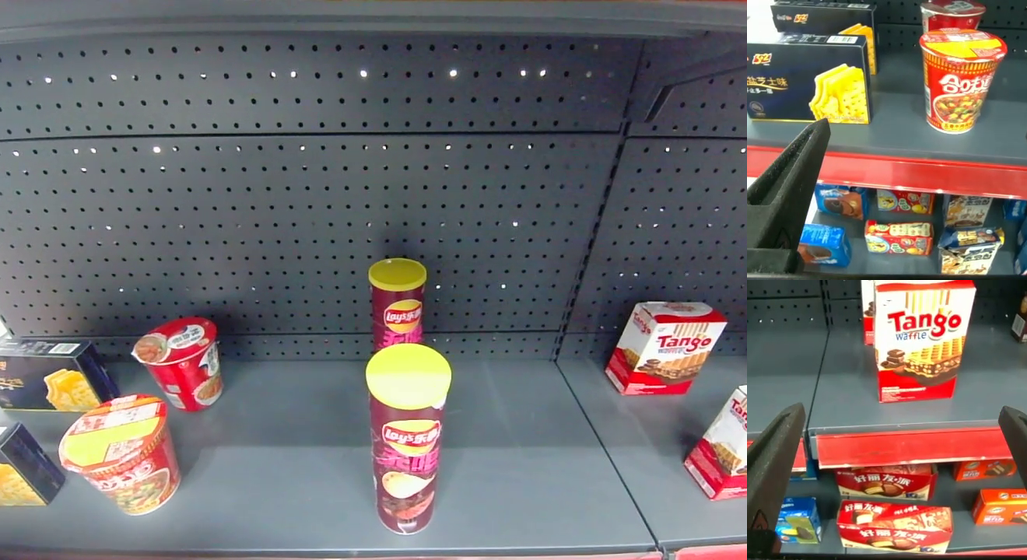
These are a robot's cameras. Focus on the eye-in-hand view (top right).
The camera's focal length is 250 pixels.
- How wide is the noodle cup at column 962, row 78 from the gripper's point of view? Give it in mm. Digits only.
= 73
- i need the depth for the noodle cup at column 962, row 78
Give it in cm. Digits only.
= 25.0
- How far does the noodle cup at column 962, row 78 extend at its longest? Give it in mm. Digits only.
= 112
